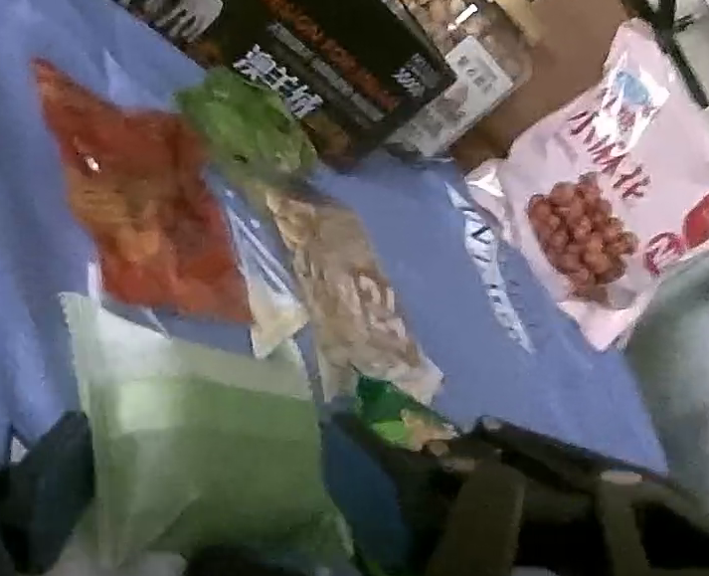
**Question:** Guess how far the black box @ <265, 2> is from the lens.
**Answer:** Around 31.7 centimetres.

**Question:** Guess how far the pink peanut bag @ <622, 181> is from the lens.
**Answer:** Around 61.6 centimetres.

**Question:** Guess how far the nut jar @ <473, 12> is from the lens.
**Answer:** Around 48.3 centimetres.

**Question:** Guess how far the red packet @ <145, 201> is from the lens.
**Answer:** Around 21.1 centimetres.

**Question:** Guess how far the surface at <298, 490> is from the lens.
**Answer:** Around 16.3 centimetres.

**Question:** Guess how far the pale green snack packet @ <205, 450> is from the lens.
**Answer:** Around 14.8 centimetres.

